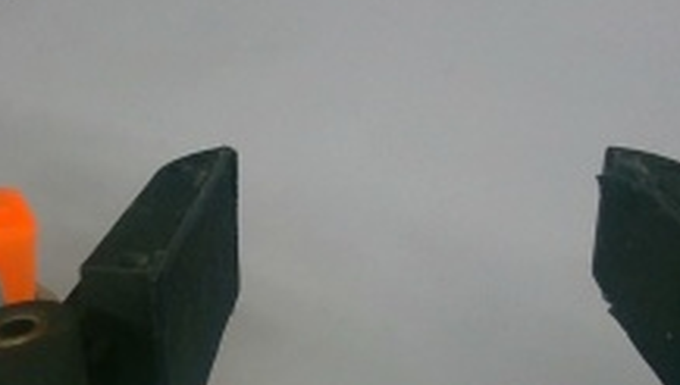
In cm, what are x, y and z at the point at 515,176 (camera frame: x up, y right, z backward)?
(0.7, 7.3, -28.1)

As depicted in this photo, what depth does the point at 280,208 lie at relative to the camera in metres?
0.307

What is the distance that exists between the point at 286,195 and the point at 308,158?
0.022 m

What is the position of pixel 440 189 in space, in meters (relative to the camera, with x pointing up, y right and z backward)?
(0.002, 0.043, -0.288)

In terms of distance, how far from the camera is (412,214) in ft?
0.935

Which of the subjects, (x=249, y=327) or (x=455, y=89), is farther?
(x=455, y=89)

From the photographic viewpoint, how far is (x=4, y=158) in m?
0.385

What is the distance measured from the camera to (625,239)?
0.091 meters

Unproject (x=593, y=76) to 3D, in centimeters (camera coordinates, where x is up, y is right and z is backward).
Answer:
(5.2, 11.4, -30.0)

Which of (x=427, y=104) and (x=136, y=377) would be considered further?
(x=427, y=104)

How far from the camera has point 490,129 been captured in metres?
0.299

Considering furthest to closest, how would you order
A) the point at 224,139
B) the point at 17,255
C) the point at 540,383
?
the point at 224,139, the point at 540,383, the point at 17,255

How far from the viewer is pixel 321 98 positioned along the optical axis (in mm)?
342

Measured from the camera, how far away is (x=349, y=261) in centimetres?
28.0

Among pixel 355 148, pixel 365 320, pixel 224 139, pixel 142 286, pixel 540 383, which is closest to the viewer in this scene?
pixel 142 286

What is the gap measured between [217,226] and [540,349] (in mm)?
177

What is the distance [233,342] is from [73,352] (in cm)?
21.4

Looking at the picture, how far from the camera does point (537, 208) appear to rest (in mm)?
269

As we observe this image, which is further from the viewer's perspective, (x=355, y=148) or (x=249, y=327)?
(x=355, y=148)

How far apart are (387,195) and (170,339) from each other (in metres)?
0.224

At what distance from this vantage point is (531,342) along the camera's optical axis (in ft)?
0.781

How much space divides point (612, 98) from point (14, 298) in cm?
24.1

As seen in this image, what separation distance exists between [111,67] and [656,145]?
30.4cm
